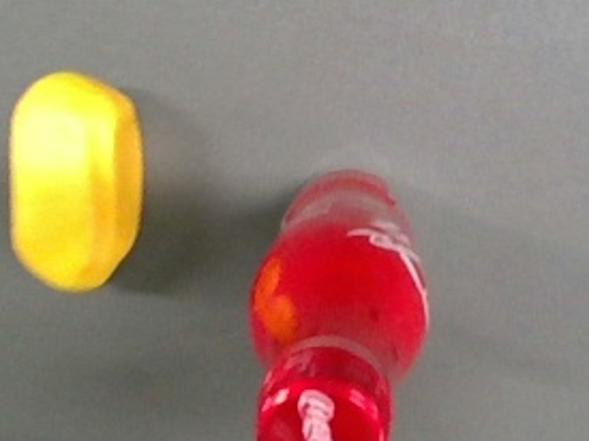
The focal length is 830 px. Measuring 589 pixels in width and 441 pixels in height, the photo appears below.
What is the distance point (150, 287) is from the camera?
34.3 centimetres

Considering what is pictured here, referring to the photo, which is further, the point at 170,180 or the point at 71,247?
the point at 170,180

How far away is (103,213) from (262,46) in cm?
8.7

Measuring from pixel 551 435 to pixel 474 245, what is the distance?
0.300ft

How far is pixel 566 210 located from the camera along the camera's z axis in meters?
0.324

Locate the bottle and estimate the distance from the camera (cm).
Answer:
(339, 330), 18.1 cm

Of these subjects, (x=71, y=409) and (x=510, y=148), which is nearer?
(x=510, y=148)

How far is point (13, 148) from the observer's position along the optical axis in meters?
0.291

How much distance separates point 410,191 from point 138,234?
11.0 cm

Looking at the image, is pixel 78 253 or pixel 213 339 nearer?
pixel 78 253

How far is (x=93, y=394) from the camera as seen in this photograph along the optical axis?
35.5cm

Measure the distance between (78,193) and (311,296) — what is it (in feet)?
0.410

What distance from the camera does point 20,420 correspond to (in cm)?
36.0

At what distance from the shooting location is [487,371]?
34.1 centimetres

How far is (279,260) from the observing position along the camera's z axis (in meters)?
0.227

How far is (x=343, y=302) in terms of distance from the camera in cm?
19.6

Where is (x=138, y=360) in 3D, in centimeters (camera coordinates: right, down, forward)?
(-6.4, 5.8, 35.1)

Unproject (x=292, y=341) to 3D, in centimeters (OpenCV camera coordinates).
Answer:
(0.0, 2.7, 18.4)
